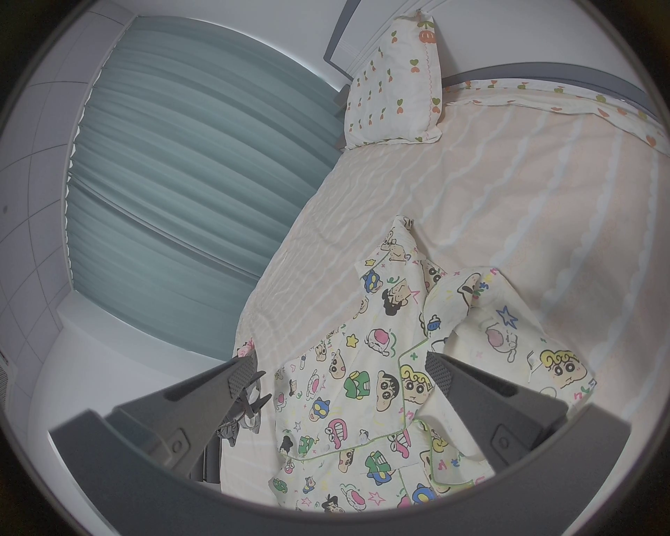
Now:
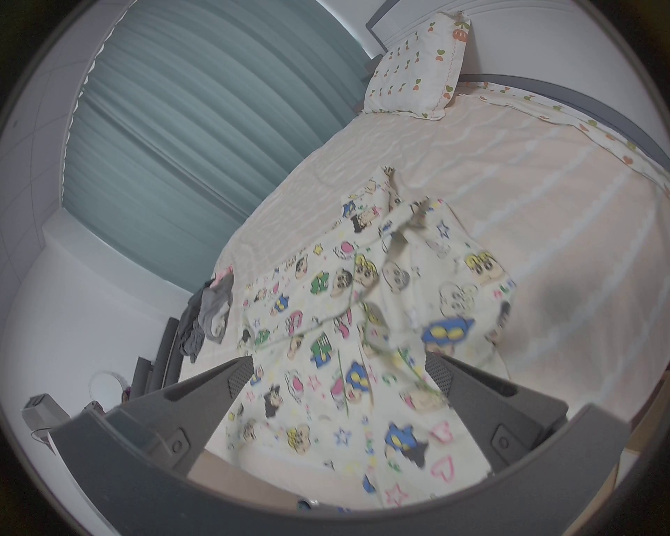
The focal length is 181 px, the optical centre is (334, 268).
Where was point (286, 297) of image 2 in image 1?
[326, 401]
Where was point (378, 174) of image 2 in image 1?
[401, 234]
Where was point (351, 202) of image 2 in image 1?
[371, 272]
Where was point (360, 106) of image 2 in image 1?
[342, 143]
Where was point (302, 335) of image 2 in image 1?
[351, 449]
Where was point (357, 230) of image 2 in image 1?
[390, 312]
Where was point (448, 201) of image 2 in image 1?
[501, 267]
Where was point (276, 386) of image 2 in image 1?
[333, 497]
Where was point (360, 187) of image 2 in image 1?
[375, 248]
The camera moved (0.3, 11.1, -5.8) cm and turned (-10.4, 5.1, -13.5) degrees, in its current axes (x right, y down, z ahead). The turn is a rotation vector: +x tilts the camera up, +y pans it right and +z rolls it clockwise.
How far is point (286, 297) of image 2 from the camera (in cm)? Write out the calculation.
Match in image 1: (326, 401)
Lens distortion: too large to triangulate
Depth by eye ~ 38.7 cm
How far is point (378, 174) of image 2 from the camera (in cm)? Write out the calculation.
Match in image 1: (401, 234)
Lens distortion: too large to triangulate
Depth by eye ~ 32.8 cm
